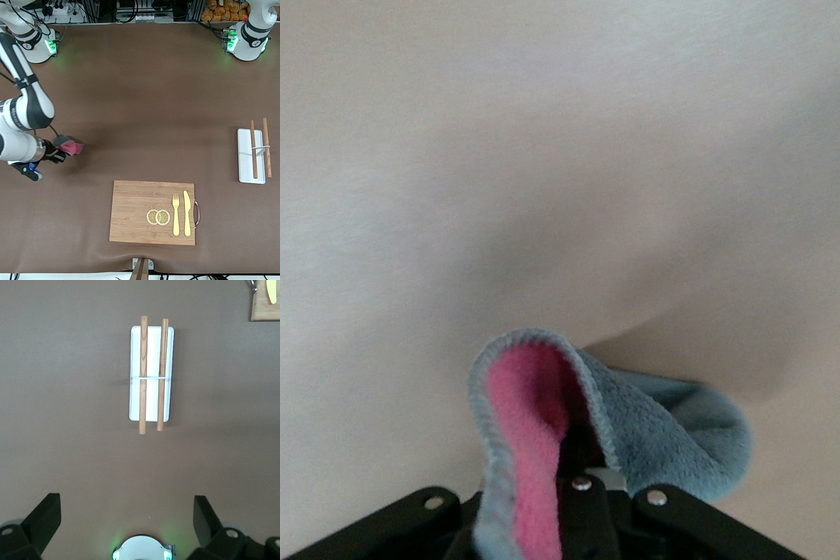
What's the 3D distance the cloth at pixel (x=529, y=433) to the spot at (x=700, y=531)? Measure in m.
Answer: 0.049 m
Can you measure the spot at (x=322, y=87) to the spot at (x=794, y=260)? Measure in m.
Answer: 0.246 m
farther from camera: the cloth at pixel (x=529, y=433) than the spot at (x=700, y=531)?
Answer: Yep
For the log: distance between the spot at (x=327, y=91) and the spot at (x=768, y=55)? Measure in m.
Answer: 0.203 m
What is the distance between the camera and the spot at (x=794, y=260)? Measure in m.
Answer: 0.226 m
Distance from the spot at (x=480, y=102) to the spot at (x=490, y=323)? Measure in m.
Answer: 0.116 m
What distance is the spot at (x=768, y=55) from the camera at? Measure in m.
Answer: 0.192 m
